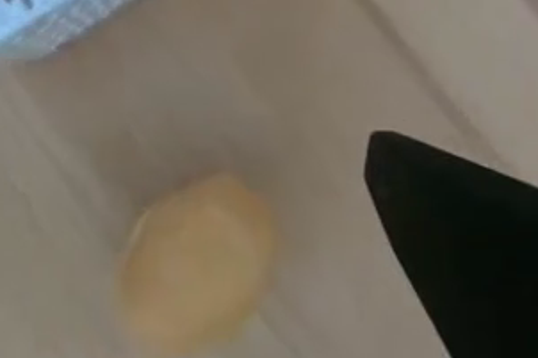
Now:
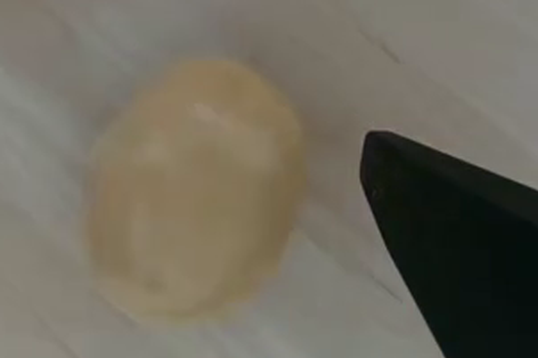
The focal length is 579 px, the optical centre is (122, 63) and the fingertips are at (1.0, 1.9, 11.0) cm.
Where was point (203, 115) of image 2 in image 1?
[213, 211]
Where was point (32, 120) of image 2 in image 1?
[90, 193]
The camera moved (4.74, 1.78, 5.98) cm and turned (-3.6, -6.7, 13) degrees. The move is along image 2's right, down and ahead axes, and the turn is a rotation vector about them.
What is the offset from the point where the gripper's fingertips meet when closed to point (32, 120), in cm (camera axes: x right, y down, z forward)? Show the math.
In image 1: (90, 193)
Lens distortion: small
Corrected for the turn = (90, 193) rotated by (3.6, 6.7, -13) degrees = (183, 152)
Disparity in x = 183 - 32 = 151 px
Pixels from centre = 183 - 122 = 61 px
Depth = (focal length * move right - pixels from centre * move ahead) / disparity = (579 * 4.74 - 61 * 5.98) / 151 = (2744.46 - 364.78) / 151 = 2379.68 / 151 = 15.8 cm
Right of the camera = (x - centre x) * depth / focal length = (32 - 122) * 15.8 / 579 = -2.5 cm
Down from the camera = (y - centre y) * depth / focal length = (120 - 63) * 15.8 / 579 = 1.6 cm
From the fingertips = (right, down, depth) - fingertips = (-2.5, 1.6, 15.8) - (1.0, 1.9, 11.0) = (-3.5, -0.3, 4.8) cm
If I closed now, would that point be between the fingertips? no
